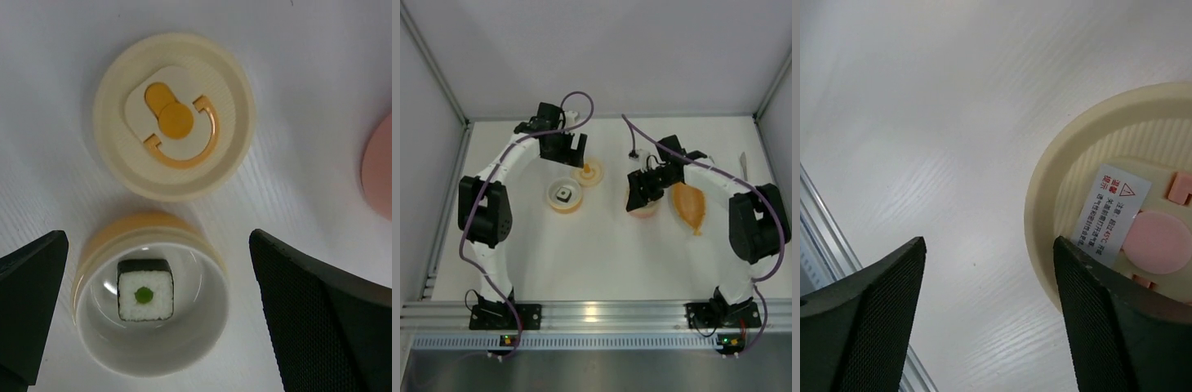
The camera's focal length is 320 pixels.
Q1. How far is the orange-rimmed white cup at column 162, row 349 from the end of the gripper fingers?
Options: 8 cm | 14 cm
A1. 14 cm

